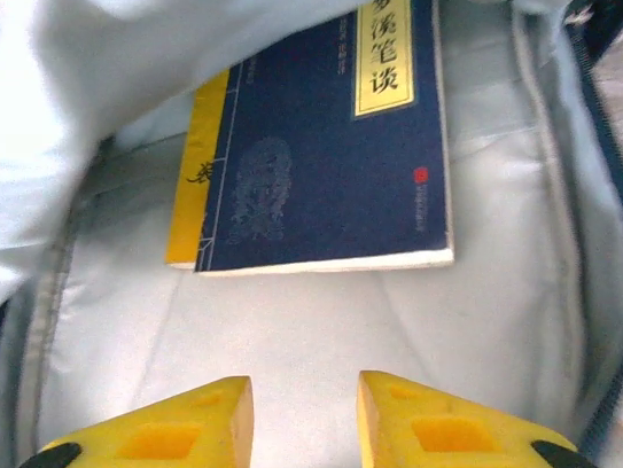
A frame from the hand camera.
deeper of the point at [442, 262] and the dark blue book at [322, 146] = the dark blue book at [322, 146]
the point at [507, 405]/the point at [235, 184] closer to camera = the point at [507, 405]
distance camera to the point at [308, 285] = 8.8 inches
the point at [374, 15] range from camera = 9.6 inches
